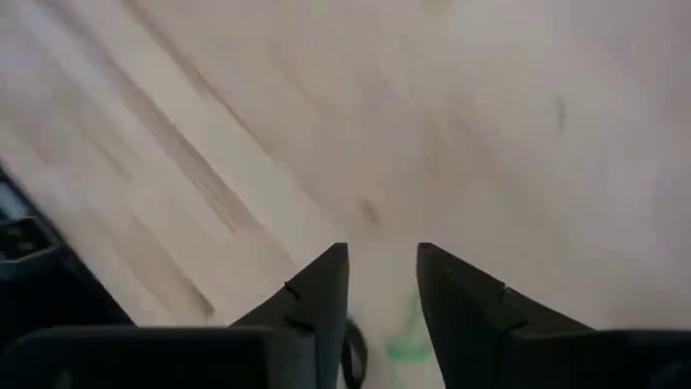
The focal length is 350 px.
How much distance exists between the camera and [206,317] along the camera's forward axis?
12.37 inches

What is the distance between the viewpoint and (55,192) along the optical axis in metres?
0.352

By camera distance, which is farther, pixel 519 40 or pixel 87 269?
pixel 87 269

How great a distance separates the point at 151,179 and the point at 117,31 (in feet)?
0.421

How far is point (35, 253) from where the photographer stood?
0.332 metres

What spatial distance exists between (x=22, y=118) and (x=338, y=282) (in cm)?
43.5

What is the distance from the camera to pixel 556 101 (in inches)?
7.94

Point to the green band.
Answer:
(405, 345)

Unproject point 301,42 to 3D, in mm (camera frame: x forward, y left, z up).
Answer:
(245, 32, 108)

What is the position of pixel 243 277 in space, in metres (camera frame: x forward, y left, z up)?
(0.294, 0.088, -0.068)

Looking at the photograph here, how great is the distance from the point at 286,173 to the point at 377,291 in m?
0.111

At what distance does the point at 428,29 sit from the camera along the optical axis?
218mm

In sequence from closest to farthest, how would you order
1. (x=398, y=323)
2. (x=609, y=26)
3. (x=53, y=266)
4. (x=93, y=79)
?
(x=609, y=26) < (x=398, y=323) < (x=93, y=79) < (x=53, y=266)

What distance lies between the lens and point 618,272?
0.205 m

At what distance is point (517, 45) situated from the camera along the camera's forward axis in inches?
8.01

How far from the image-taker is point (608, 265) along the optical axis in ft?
0.677

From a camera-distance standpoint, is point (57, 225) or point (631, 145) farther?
point (57, 225)

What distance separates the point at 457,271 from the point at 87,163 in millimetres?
374
